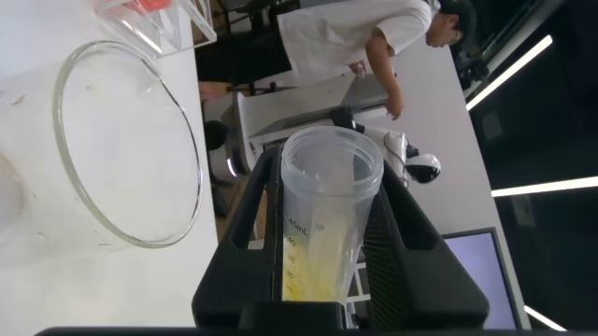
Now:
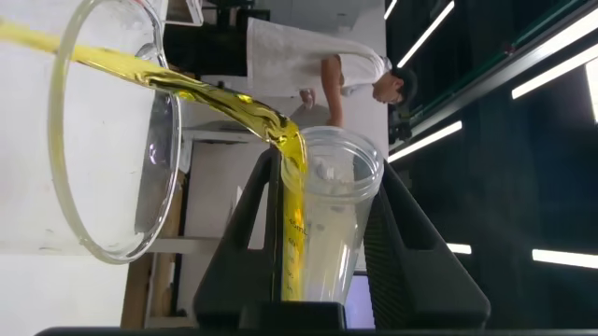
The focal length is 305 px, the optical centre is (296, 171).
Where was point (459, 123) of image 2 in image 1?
[547, 38]
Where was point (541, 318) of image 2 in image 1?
out of view
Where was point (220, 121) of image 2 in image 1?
[280, 119]
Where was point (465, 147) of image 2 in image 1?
[562, 63]
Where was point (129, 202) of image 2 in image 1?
[204, 209]
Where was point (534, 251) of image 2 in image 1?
out of view
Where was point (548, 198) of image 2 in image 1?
out of view
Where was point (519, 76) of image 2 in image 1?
out of view
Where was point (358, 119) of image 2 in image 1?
[420, 74]
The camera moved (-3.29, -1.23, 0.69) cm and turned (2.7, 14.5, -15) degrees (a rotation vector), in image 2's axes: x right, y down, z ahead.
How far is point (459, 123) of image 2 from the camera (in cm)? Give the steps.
Same point in image 1: (547, 38)
Lens distortion: small
With the camera's turn undone = (547, 38) rotated by (-2.7, -14.5, 15) degrees = (455, 122)
Parallax in x = 455 - 459 = -4 px, too small to triangulate
Depth ≈ 378.4 cm
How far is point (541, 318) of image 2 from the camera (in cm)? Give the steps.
Same point in image 1: out of view, so can't triangulate
Depth ≈ 282.2 cm
